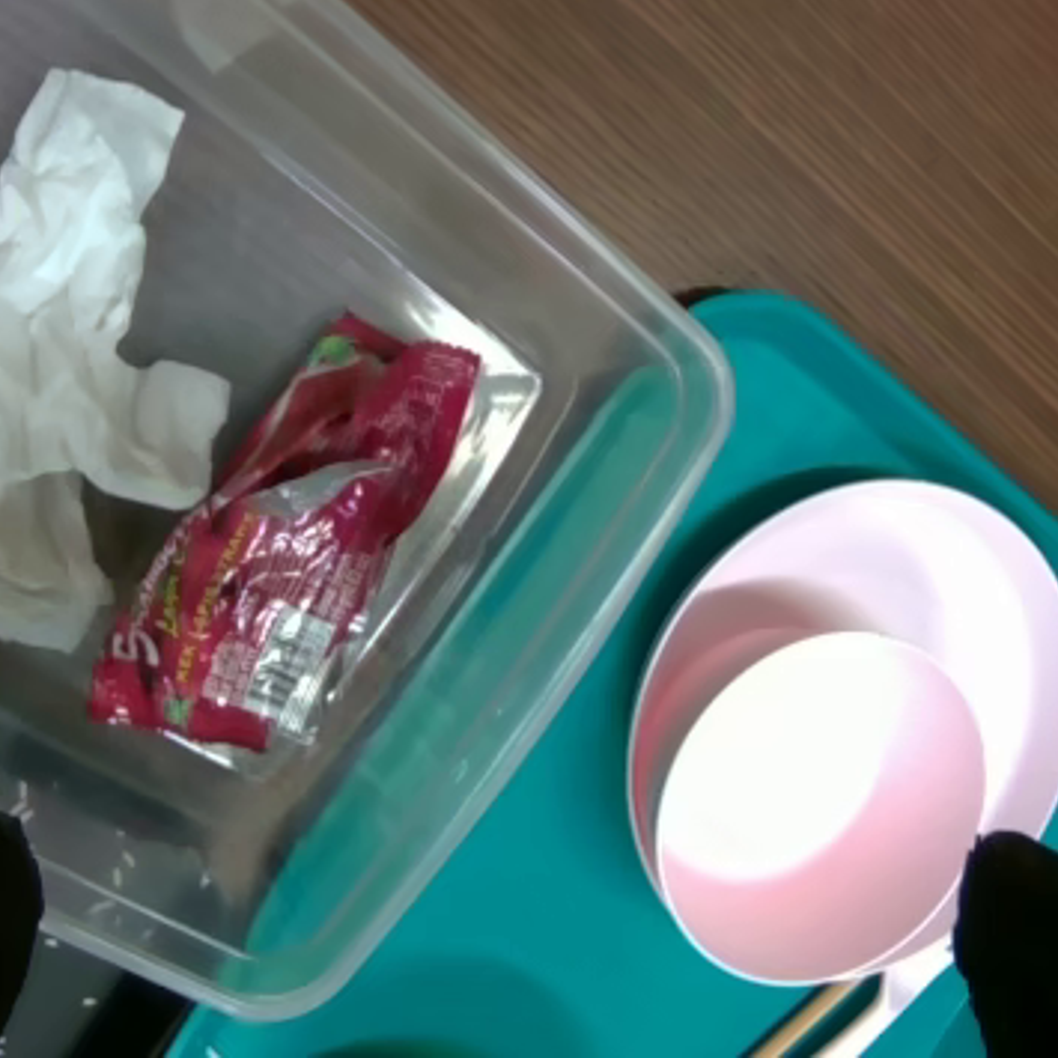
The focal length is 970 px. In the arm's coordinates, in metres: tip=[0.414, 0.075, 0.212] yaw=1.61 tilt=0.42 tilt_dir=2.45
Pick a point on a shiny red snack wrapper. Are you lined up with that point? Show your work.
Shiny red snack wrapper: at (236, 627)
Where the gripper would land: (315, 558)
Error right in the picture ≈ -0.021 m
Error up in the picture ≈ -0.018 m
Picture right, in the arm's axes = (cos(yaw), sin(yaw)) = (cos(1.61), sin(1.61)) = (-0.039, 0.999)
Picture up, in the arm's axes = (-sin(yaw), cos(yaw)) = (-0.999, -0.039)
Move = error right × picture right + error up × picture up = -0.021 × (-0.039, 0.999) + (-0.018) × (-0.999, -0.039) = (0.019, -0.020) m
Goal = tip + move = (0.414, 0.075) + (0.019, -0.020) = (0.433, 0.055) m
Length of the move = √(0.019² + (-0.020)²) = 0.028 m
Lined up (within 0.02 m)? 0.028 ≥ 0.02, so no
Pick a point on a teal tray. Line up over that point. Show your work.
Teal tray: at (534, 964)
Where the gripper would land: (315, 558)
Error right in the picture ≈ 0.079 m
Error up in the picture ≈ -0.159 m
Picture right, in the arm's axes = (cos(yaw), sin(yaw)) = (cos(1.61), sin(1.61)) = (-0.039, 0.999)
Picture up, in the arm's axes = (-sin(yaw), cos(yaw)) = (-0.999, -0.039)
Move = error right × picture right + error up × picture up = 0.079 × (-0.039, 0.999) + (-0.159) × (-0.999, -0.039) = (0.156, 0.085) m
Goal = tip + move = (0.414, 0.075) + (0.156, 0.085) = (0.570, 0.160) m
Length of the move = √(0.156² + 0.085²) = 0.178 m
Lined up before moving (within 0.02 m)? 0.178 ≥ 0.02, so no
